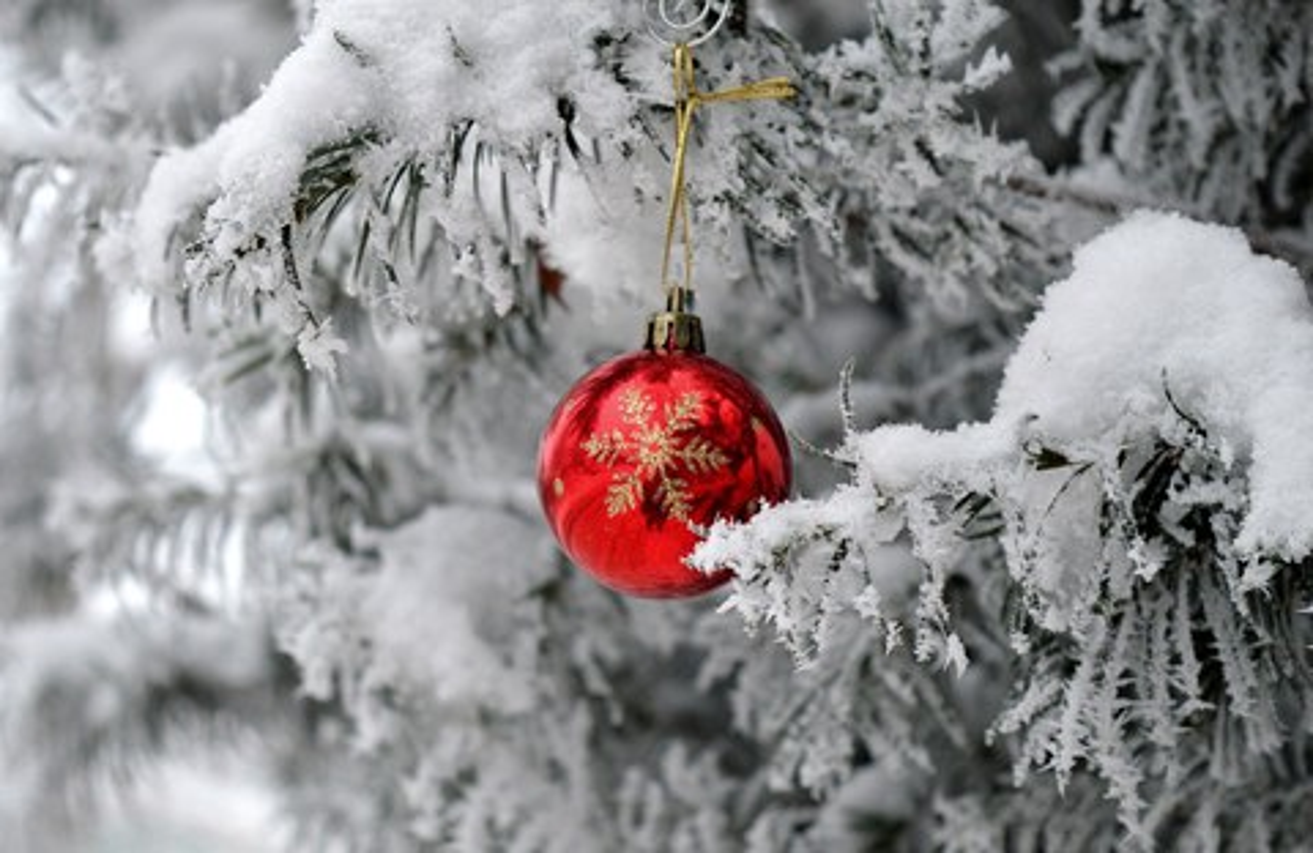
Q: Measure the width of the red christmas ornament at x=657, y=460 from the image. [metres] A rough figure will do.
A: 0.06
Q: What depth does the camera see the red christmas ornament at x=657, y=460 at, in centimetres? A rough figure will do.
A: 50
